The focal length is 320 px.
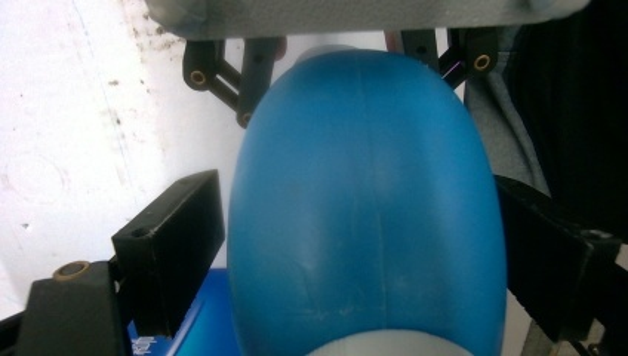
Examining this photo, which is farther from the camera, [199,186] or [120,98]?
[120,98]

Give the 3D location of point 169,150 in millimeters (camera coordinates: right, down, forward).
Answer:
(-126, -24, 279)

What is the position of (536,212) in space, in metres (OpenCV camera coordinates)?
(0.053, 0.008, 0.077)

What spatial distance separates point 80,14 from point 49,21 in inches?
0.98

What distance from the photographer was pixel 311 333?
5.6cm

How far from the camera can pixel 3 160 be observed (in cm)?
28.1

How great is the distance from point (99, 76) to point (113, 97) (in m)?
0.018

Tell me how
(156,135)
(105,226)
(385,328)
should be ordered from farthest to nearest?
(105,226), (156,135), (385,328)

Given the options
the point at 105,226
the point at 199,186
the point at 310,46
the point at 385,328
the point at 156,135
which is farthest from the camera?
the point at 105,226

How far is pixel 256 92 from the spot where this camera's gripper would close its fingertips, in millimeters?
46

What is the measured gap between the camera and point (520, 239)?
3.20 inches

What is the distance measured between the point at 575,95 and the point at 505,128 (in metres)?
0.071

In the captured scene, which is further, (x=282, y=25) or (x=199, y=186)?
(x=199, y=186)

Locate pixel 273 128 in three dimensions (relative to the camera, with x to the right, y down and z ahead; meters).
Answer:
(-0.008, -0.010, 0.063)

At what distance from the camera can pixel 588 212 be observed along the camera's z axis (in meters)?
0.347

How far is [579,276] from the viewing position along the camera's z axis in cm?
6.6

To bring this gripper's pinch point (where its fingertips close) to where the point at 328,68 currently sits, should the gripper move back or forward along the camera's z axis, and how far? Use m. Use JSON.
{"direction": "back", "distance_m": 0.045}

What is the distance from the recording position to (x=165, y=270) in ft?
0.243

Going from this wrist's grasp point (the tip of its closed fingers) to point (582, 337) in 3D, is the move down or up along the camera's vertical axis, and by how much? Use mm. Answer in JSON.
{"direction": "down", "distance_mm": 27}

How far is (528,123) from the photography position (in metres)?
0.353

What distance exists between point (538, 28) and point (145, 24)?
1.214 feet

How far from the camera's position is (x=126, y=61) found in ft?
0.832

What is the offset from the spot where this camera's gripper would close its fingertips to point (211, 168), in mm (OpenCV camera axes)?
(-101, -16, 172)

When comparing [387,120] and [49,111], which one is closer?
[387,120]

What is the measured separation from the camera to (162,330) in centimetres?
7.7

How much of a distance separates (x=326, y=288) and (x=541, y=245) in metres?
0.055

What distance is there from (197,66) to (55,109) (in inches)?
9.57
